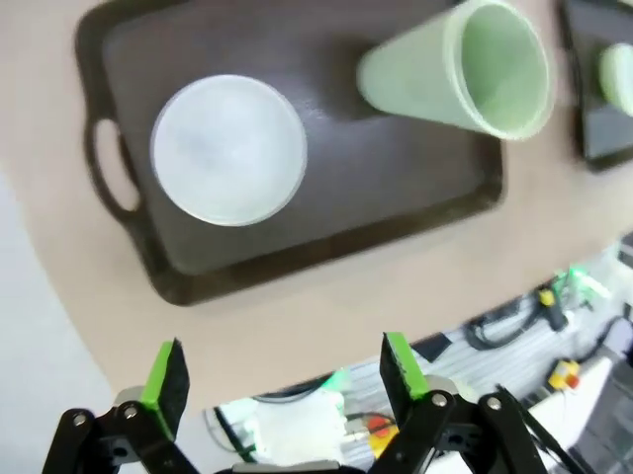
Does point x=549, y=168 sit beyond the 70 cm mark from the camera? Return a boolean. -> False
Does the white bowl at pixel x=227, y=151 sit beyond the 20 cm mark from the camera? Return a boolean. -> True
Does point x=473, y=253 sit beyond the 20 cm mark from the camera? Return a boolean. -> True
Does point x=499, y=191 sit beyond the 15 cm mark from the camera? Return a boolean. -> True
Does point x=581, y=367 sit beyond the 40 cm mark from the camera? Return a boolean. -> True
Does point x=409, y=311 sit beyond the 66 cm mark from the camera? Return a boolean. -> False
